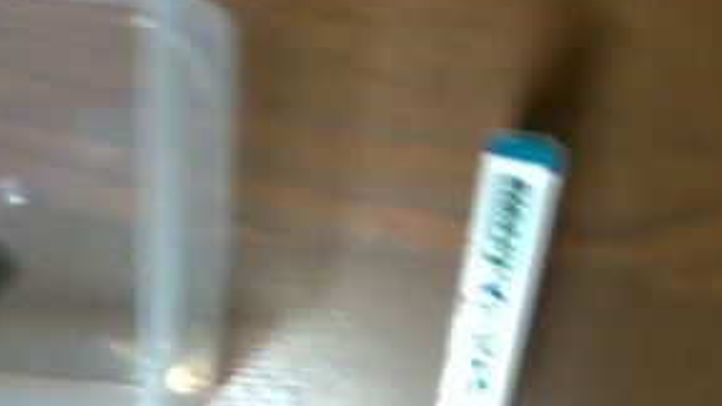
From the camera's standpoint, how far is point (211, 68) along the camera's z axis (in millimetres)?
332

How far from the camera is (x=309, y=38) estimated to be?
324mm

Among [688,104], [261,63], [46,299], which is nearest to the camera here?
[688,104]

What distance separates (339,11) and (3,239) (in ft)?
0.541

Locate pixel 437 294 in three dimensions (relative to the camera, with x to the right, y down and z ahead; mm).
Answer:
(32, 37, 330)

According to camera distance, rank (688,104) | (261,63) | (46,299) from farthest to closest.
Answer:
1. (46,299)
2. (261,63)
3. (688,104)

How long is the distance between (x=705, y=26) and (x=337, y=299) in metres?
0.182

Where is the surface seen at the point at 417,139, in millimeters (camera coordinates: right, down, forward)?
(23, -25, 323)

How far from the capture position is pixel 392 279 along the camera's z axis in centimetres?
33.3

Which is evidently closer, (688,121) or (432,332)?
(688,121)

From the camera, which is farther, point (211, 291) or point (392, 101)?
point (211, 291)

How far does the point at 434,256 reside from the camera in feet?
1.077

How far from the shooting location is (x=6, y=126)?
0.349 metres

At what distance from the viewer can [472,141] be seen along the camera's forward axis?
319 mm

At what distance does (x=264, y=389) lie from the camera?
0.349 m

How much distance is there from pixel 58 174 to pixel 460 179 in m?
0.160

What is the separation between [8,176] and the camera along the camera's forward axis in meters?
0.352

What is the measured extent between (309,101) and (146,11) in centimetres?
7.0

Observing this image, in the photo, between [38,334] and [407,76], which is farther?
[38,334]

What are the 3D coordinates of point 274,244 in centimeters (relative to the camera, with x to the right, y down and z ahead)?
(-3.3, 1.7, 33.9)

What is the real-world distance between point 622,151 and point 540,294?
66mm

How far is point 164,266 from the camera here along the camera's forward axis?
348mm

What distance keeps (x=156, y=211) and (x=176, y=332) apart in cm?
5.0
